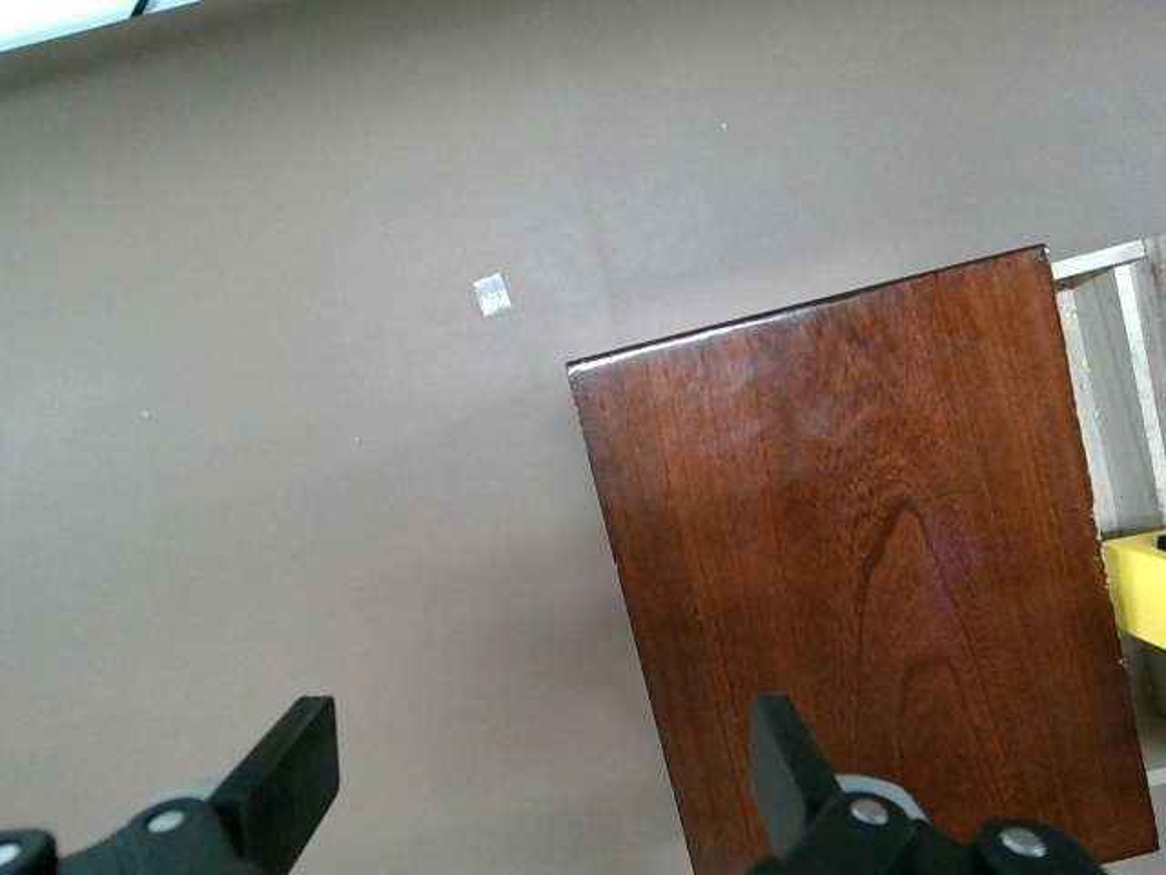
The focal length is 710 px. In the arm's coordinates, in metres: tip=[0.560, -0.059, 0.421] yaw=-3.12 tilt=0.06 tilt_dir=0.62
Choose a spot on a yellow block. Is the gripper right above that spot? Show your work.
Yellow block: pixel (1135, 564)
Where the gripper would land: (602, 457)
Error right in the picture ≈ 0.322 m
Error up in the picture ≈ -0.047 m
Picture right, in the arm's axes = (cos(yaw), sin(yaw)) = (cos(-3.12), sin(-3.12)) = (-1.000, -0.022)
Picture up, in the arm's axes = (-sin(yaw), cos(yaw)) = (0.022, -1.000)
Move = error right × picture right + error up × picture up = 0.322 × (-1.000, -0.022) + (-0.047) × (0.022, -1.000) = (-0.323, 0.040) m
Target = tip + move = (0.560, -0.059) + (-0.323, 0.040) = (0.237, -0.019) m
Length of the move = √((-0.323)² + 0.040²) = 0.325 m
Lined up (within 0.02 m)? 0.325 ≥ 0.02, so no
